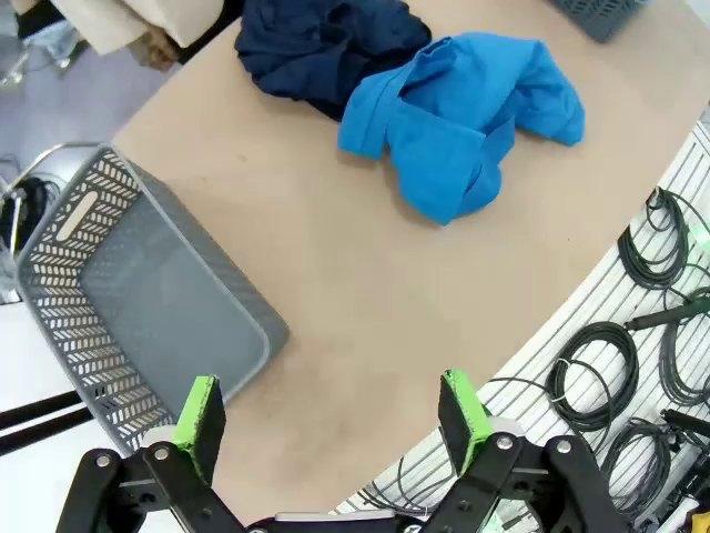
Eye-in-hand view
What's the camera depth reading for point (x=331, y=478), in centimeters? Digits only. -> 45.9
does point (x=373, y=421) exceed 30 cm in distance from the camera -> Yes
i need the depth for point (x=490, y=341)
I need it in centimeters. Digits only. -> 45.3
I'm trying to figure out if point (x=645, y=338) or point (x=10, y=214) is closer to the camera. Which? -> point (x=645, y=338)
